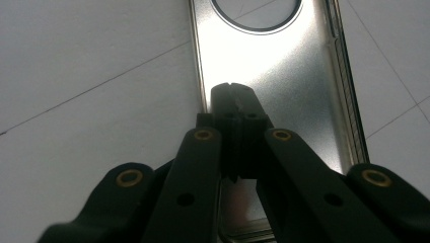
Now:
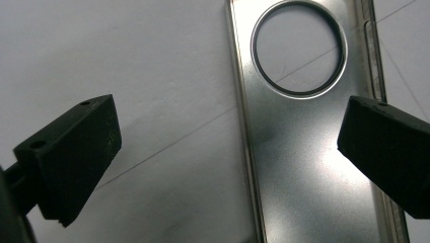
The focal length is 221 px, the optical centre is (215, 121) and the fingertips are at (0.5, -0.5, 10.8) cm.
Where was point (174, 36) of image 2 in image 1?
out of view
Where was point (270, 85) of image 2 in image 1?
[226, 22]
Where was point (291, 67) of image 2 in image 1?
[249, 6]
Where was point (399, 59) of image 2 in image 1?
[358, 6]
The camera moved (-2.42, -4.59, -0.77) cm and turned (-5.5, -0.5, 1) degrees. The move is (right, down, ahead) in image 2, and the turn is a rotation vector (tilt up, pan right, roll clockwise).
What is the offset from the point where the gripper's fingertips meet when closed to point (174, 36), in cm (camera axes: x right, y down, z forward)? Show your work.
Same point in image 1: out of view, so can't triangulate
Depth by eye ≈ 11.9 cm
Right of the camera = (x − centre x) × depth / focal length = (174 − 215) × 11.9 / 221 = -2.2 cm
Down from the camera = (y − centre y) × depth / focal length = (36 − 121) × 11.9 / 221 = -4.6 cm
Offset = (right, down, depth) − fingertips = (-2.2, -4.6, 11.9) − (0.5, -0.5, 10.8) = (-2.7, -4.1, 1.1) cm
Would the fingertips close on that exact spot? no
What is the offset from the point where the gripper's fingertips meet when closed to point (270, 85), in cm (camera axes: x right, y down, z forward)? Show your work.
Same point in image 1: (226, 22)
Lens distortion: small
Corrected for the turn = (226, 22) rotated by (5.5, 0.5, -1) degrees = (227, -5)
Parallax in y = -5 − 85 = -90 px
Pixels from centre = -5 − 121 = -126 px
Depth = (focal length × move down − pixels from centre × move ahead) / parallax = (221 × (-4.59) − (-126) × (-0.77)) / (-90) = (-1014.39 − 97.02) / (-90) = -1111.41 / (-90) = 12.3 cm
Right of the camera = (x − centre x) × depth / focal length = (270 − 215) × 12.3 / 221 = 3.1 cm
Down from the camera = (y − centre y) × depth / focal length = (85 − 121) × 12.3 / 221 = -2.0 cm
Offset = (right, down, depth) − fingertips = (3.1, -2.0, 12.3) − (0.5, -0.5, 10.8) = (2.6, -1.5, 1.5) cm
Would the fingertips close on that exact spot? no
